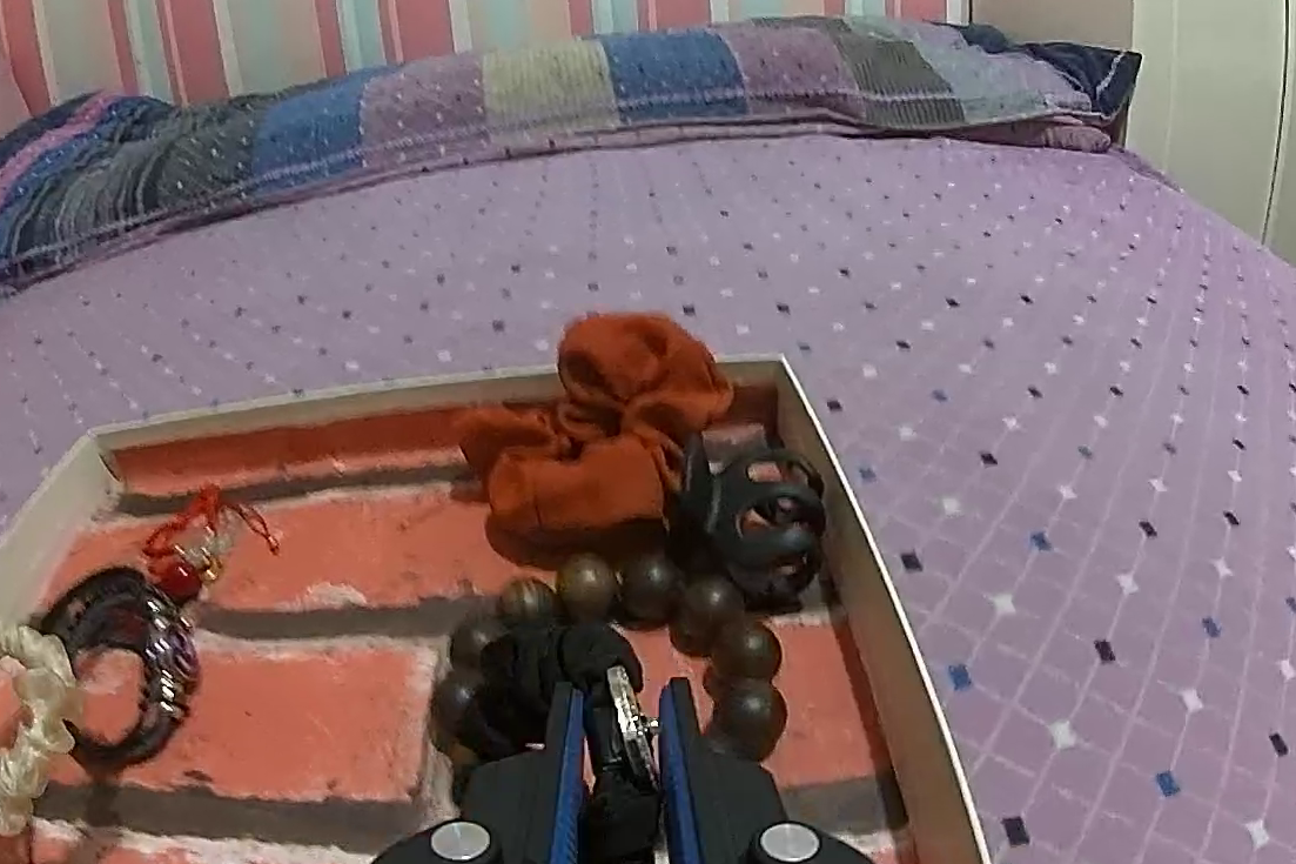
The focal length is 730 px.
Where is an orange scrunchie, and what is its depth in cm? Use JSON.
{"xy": [589, 463], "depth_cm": 23.3}
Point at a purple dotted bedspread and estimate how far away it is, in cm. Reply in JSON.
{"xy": [1222, 569], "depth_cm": 20.5}
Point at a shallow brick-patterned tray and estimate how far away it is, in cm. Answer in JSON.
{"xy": [302, 761], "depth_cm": 18.9}
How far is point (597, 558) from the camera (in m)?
0.223
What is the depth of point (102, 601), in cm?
21.6
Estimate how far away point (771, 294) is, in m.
0.409
